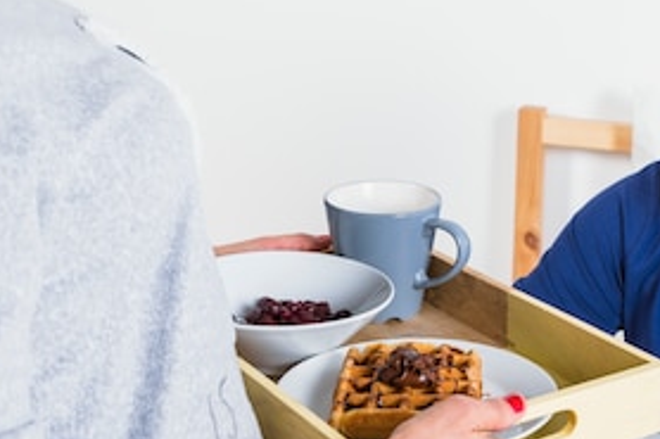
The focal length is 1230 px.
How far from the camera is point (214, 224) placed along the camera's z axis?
8.27ft

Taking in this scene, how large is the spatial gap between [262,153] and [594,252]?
3.45ft

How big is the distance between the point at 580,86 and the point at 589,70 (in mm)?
35

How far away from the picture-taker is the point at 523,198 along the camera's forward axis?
7.02 feet

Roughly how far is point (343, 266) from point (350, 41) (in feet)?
3.86

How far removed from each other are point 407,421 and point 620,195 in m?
0.75

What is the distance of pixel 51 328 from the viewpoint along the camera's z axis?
2.23 ft

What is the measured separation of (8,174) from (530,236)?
164cm

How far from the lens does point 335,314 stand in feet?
3.65

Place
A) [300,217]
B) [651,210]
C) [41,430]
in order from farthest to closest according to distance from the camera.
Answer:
[300,217], [651,210], [41,430]

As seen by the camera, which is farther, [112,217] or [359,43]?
[359,43]

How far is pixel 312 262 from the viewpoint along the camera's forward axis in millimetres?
1178

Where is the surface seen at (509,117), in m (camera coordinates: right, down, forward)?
(0.32, -0.18, 2.17)

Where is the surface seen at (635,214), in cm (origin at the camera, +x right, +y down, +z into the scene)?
(38, -1, 149)

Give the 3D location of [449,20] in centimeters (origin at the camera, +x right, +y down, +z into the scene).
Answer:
(21, -35, 216)

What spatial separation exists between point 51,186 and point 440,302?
2.05 ft

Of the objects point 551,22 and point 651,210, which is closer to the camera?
point 651,210

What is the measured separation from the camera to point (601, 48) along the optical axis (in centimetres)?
206

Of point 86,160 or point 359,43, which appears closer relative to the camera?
point 86,160

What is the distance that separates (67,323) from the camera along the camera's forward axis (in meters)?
0.68

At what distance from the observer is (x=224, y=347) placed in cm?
78

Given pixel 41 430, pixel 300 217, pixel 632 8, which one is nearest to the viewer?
pixel 41 430

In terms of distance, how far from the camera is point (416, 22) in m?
2.19
